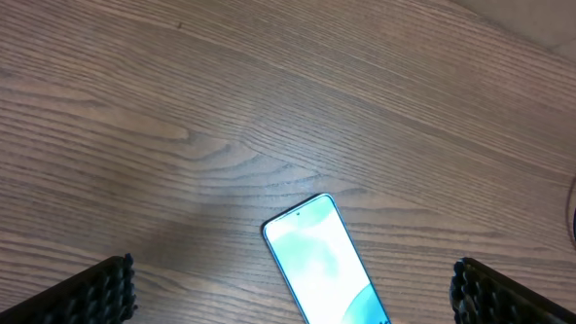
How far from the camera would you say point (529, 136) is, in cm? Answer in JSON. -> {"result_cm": 39.6}
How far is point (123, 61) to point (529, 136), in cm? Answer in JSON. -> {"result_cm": 46.9}
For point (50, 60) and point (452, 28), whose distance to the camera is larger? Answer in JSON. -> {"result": "point (452, 28)"}
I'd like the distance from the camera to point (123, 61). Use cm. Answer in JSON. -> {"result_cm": 27.9}
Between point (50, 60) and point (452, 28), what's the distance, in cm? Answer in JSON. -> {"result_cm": 42.4}
